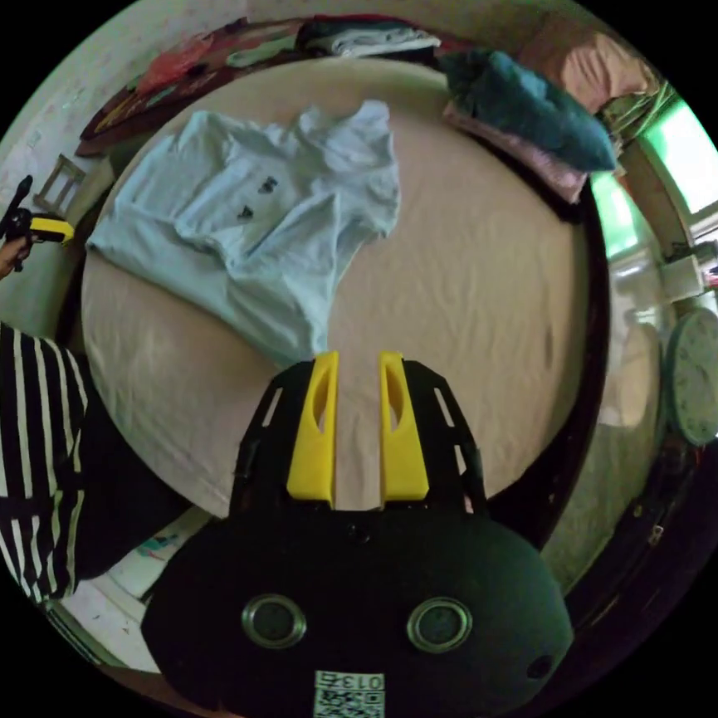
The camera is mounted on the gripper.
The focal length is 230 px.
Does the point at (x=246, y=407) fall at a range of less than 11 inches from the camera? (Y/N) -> Y
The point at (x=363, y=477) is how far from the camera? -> 22.4 centimetres
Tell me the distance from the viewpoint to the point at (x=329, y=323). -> 23.3 centimetres
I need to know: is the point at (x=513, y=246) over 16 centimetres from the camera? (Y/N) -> Y
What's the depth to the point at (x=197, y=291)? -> 22.3 centimetres
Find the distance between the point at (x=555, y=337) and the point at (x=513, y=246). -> 13.6 centimetres
